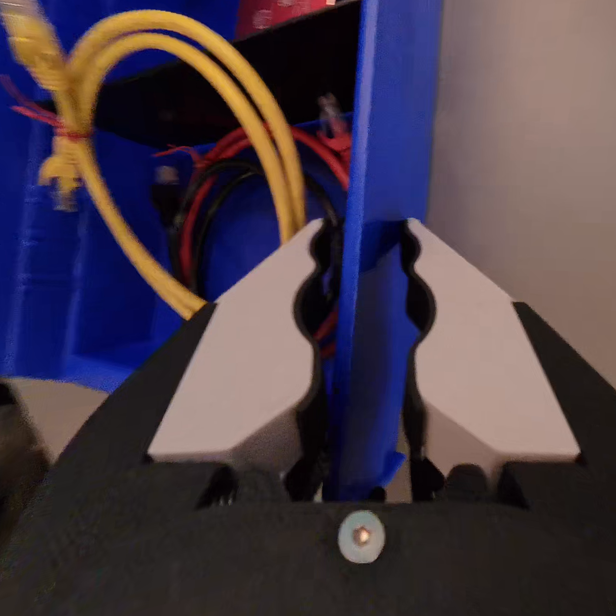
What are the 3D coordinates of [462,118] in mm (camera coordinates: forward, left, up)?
(176, -78, 94)

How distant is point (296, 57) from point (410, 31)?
2.04 inches

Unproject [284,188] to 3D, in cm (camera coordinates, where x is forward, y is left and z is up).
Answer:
(14.6, 0.6, 4.5)

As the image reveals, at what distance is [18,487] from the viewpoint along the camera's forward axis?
1836 millimetres

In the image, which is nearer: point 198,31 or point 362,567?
point 362,567

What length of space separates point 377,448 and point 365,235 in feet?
0.256

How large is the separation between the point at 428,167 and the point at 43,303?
214mm

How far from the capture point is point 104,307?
0.258m

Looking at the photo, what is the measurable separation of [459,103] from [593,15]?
0.066 m

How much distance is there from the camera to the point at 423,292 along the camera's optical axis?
3.81 inches

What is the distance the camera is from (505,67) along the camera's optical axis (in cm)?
16.4

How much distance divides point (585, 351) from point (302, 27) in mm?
172

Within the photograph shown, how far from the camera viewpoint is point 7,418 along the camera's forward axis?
1899 millimetres

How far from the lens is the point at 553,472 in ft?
0.193

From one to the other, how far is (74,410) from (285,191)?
0.947ft

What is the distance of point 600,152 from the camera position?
145 mm

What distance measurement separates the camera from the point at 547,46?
0.153 meters

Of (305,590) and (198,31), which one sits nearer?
(305,590)

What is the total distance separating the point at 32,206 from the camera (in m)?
0.227

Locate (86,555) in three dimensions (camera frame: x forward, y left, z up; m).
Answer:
(0.060, 0.027, -0.030)
